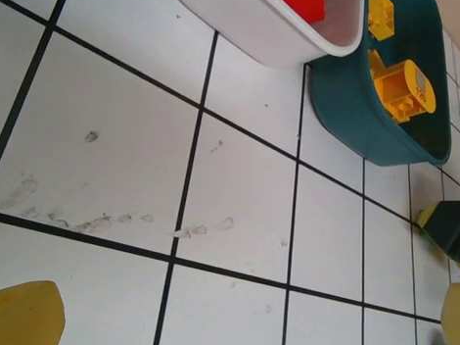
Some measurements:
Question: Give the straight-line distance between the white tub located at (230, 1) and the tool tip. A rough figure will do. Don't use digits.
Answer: eight inches

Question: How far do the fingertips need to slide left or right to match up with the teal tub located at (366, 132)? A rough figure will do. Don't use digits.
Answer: right: four inches

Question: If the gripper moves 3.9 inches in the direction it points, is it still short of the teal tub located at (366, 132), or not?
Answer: yes

